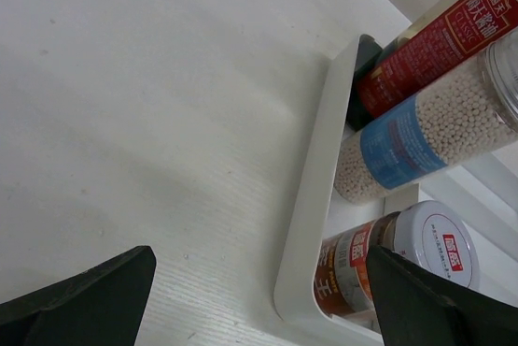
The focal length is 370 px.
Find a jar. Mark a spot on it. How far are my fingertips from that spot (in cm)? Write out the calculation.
Where the fingertips would meet: pixel (258, 254), depth: about 14.9 cm
Jar: pixel (499, 96), depth: about 19.8 cm
Ahead = object depth - fingertip depth = 19.8 - 14.9 = 4.9 cm
Right of the fingertips: about 13.1 cm
Down from the fingertips: about -8.1 cm
Distance = sqrt(ahead^2 + right^2 + down^2) = sqrt(4.9^2 + 13.1^2 + (-8.1)^2) = 16.2 cm
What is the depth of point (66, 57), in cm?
21.7
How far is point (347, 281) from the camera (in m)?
0.216
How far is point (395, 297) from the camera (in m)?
0.118
